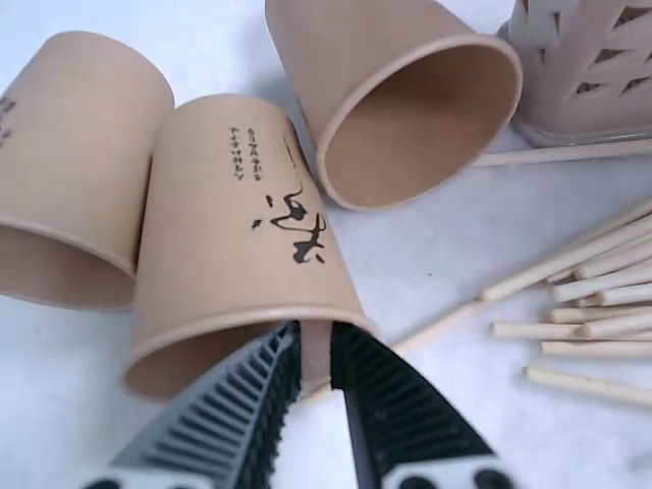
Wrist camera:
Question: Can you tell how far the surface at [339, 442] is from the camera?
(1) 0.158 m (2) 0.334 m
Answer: 1

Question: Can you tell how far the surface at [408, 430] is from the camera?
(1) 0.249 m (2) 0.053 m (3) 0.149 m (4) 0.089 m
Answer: 4

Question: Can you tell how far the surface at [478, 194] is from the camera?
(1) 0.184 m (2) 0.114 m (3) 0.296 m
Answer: 1

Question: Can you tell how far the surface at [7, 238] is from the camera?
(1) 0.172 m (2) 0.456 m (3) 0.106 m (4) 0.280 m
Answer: 1

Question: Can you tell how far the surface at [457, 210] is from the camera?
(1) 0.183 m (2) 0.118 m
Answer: 1

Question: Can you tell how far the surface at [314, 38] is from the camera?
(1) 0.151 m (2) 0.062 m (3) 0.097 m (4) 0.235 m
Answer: 1

